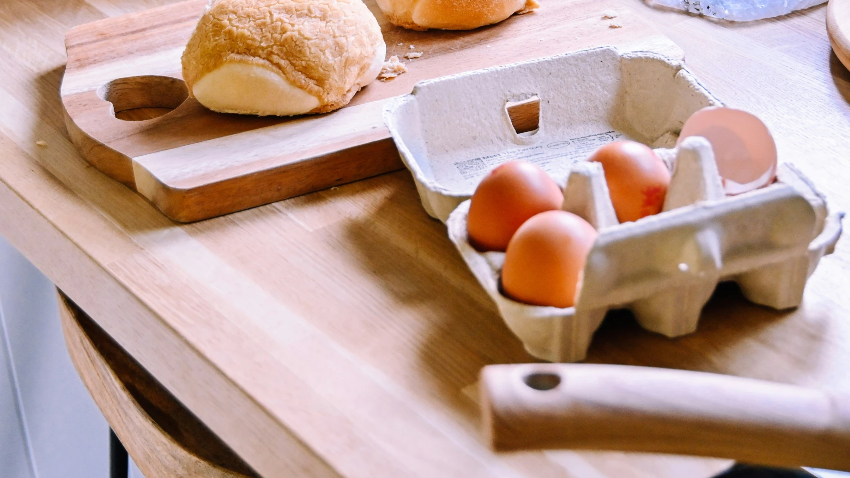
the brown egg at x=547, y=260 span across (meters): 0.05
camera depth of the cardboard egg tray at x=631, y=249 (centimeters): 72
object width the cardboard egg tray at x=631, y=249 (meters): 0.15
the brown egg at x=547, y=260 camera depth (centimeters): 73
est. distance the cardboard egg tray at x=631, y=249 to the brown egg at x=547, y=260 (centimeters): 4
